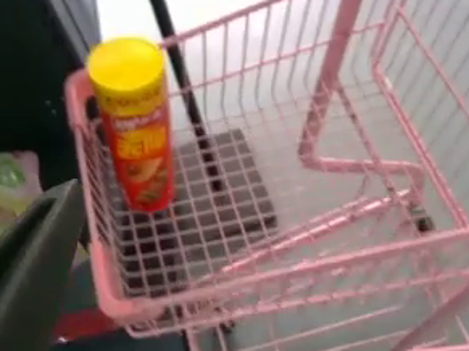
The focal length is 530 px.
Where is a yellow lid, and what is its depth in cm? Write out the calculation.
Pixel: (126, 63)
Endpoints: (87, 66), (163, 66)
Apparent size = 163 - 87 = 76 px
Real size ≈ 6.6 cm
Distance = focal length × real size / apparent size = 530 × 6.6 / 76 = 46.0 cm
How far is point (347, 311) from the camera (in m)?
1.110
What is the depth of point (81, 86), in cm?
58.4
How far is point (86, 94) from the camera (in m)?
0.594
